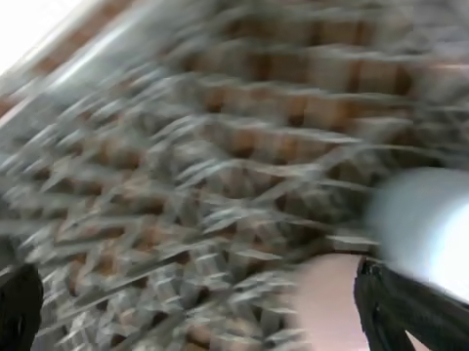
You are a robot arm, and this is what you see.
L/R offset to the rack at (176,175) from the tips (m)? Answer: Left: 0.017 m
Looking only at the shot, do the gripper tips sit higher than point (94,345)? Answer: Yes
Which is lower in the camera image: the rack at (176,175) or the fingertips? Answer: The fingertips
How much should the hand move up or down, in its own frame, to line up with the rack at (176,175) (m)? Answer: Down: 0.063 m
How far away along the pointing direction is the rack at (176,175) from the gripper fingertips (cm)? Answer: 21.7 cm
